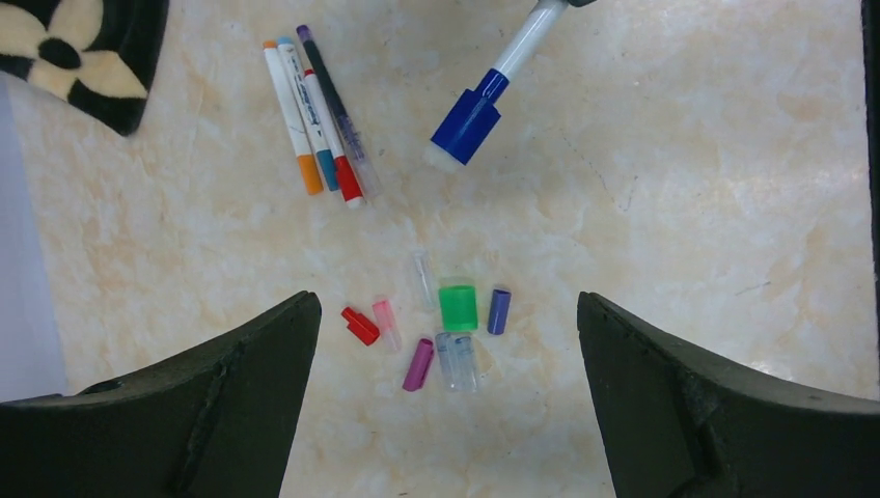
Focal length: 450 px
Q: Please report the distance between the fingertips and the pink cap located at (383, 311). Reply in plain English.
A: About 19.8 centimetres straight-line.
Q: How much does the wrist need to advance for the fingertips to be even with the larger green cap located at (457, 295)? Reply in plain English.
A: 9.7 centimetres or so.
Q: How far to the side of the end effector does the larger green cap located at (457, 295) lie? Reply in plain English.
A: 0.7 centimetres to the right, more or less.
Q: Is the red cap located at (361, 327) to the gripper's left or to its right? Reply in plain English.
A: Pretty sure it's left.
Q: 10 centimetres forward along the gripper axis — would that still leave it short of the purple cap located at (413, 383)?
A: no
Q: Should the end effector go left or right so it's aligned with the purple cap located at (413, 383)? Reply in plain English.
A: Looks like left.
